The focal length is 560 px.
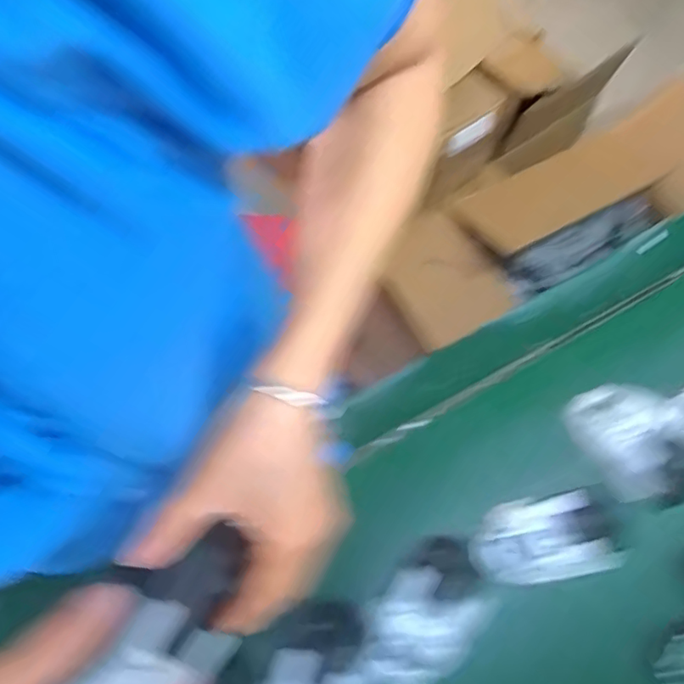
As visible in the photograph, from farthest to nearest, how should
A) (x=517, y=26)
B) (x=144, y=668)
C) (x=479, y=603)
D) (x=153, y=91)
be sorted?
(x=517, y=26) > (x=479, y=603) > (x=144, y=668) > (x=153, y=91)

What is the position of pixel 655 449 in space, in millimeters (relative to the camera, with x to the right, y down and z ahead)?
(266, 91, 476)

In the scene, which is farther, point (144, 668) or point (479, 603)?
point (479, 603)

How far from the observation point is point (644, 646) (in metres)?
0.44

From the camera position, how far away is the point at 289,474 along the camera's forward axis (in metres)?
0.26

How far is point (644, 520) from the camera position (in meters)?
0.47

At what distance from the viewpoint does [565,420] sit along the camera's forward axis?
0.52m

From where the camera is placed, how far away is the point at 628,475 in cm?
48.2

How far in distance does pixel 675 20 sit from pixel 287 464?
2.08 m

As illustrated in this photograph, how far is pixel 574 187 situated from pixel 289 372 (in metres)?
0.98

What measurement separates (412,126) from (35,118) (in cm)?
20.1

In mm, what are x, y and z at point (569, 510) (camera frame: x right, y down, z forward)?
(184, 136, 455)

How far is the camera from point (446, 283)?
3.191 feet

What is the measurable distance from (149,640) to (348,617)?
0.22 m

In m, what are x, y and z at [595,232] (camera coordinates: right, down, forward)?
(0.456, -0.196, 1.012)

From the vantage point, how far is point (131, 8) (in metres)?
0.13

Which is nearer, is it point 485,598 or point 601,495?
point 485,598

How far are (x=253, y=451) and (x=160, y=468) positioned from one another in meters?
0.04

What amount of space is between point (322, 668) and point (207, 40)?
41.6 centimetres

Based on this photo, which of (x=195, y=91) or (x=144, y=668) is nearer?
(x=195, y=91)

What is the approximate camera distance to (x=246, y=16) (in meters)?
0.16

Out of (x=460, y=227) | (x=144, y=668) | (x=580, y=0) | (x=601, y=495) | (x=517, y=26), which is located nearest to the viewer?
(x=144, y=668)

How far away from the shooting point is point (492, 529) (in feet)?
1.55
